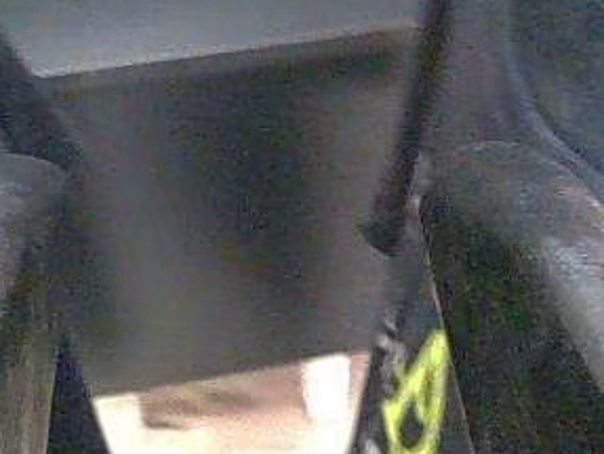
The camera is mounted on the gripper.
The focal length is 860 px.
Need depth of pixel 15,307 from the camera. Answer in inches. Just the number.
2.7
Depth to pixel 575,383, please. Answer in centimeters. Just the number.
6.8
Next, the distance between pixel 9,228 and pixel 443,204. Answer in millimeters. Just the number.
48
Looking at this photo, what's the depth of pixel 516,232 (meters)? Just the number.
0.080
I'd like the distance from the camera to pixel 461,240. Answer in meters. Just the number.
0.092
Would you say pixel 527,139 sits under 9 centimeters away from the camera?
no
